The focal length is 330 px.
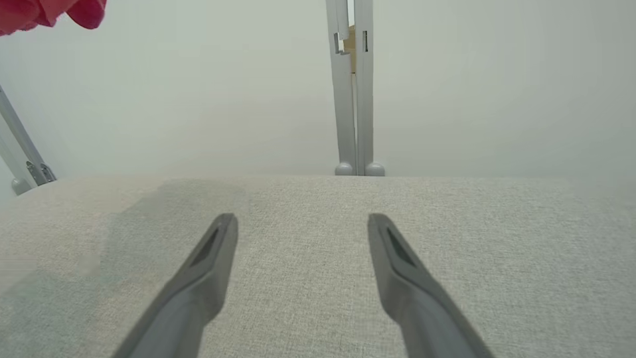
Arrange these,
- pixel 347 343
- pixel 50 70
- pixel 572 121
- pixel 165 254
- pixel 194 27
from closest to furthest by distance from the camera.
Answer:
pixel 347 343 < pixel 165 254 < pixel 572 121 < pixel 194 27 < pixel 50 70

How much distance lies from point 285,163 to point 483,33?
45.6cm

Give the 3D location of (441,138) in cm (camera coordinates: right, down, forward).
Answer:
(24.1, -7.9, 67.0)

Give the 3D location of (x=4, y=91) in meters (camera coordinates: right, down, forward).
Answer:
(-0.933, -0.263, 0.890)

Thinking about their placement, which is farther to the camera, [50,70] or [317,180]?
[50,70]

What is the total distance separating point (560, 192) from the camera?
1.207ft

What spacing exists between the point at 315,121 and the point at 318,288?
0.498m

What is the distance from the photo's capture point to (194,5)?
0.649 m

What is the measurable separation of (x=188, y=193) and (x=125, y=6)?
0.521 meters

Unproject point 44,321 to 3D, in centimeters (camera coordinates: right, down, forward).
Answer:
(-23.9, 12.4, 25.6)

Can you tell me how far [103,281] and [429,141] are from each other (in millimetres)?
601

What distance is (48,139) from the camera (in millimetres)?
948

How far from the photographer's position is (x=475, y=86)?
61.0 cm

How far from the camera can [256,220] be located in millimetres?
355

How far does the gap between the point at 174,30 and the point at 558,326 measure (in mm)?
774

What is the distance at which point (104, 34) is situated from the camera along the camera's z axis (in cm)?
72.2

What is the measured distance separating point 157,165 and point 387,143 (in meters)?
0.621

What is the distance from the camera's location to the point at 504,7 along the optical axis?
543mm

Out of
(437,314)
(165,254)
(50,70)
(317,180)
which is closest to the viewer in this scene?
(437,314)

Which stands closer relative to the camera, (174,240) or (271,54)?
(174,240)

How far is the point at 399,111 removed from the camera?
0.663 meters

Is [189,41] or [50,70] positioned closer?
[189,41]

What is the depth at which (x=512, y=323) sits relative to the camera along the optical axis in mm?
226
